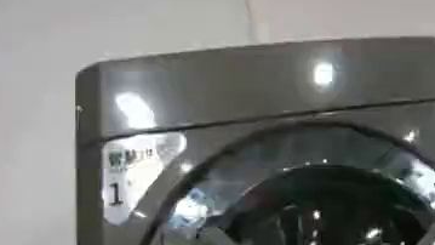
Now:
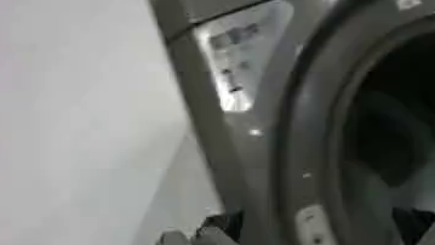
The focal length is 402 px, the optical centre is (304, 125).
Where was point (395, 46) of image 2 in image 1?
[269, 190]
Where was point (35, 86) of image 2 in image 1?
[14, 132]
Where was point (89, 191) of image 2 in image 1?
[27, 238]
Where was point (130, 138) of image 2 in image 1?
hidden
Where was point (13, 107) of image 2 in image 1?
out of view
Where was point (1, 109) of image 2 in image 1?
out of view
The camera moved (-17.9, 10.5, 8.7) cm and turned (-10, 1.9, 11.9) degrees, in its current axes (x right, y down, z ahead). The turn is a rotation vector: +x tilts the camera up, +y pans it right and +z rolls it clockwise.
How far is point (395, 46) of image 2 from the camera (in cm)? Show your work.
Same point in image 1: (269, 190)
Lens distortion: small
With the camera's turn undone = (269, 190) rotated by (10, -1.9, -11.9) degrees = (263, 127)
Parallax in x = 263 - 395 = -132 px
Pixels from centre = 263 - 304 = -41 px
Depth = (focal length * move right - pixels from centre * move ahead) / parallax = (402 * (-17.9) - (-41) * 8.7) / (-132) = (-7195.8 - (-356.7)) / (-132) = -6839.1 / (-132) = 51.8 cm
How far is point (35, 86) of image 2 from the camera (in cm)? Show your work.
Same point in image 1: (14, 132)
Lens distortion: small
With the camera's turn undone = (14, 132) rotated by (10, -1.9, -11.9) degrees = (-6, 124)
Parallax in x = -6 - 35 = -41 px
Pixels from centre = -6 - 304 = -310 px
Depth = (focal length * move right - pixels from centre * move ahead) / parallax = (402 * (-17.9) - (-310) * 8.7) / (-41) = (-7195.8 - (-2697)) / (-41) = -4498.8 / (-41) = 109.7 cm
